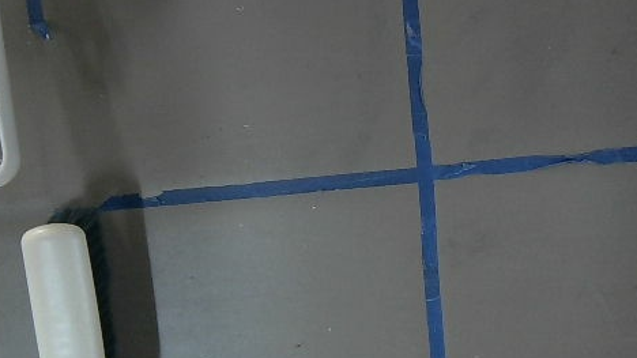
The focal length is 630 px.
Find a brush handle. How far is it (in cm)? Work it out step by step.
Pixel: (53, 248)
Edge pixels: (40, 354), (103, 344)
Apparent span = sqrt((103 - 40)^2 + (354 - 344)^2) = 64 px
Actual span ≈ 3.7 cm
Distance = focal length * actual span / apparent span = 630 * 3.7 / 64 = 36.4 cm
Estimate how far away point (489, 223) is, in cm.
41.3
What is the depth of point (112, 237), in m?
0.425
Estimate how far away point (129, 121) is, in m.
0.416
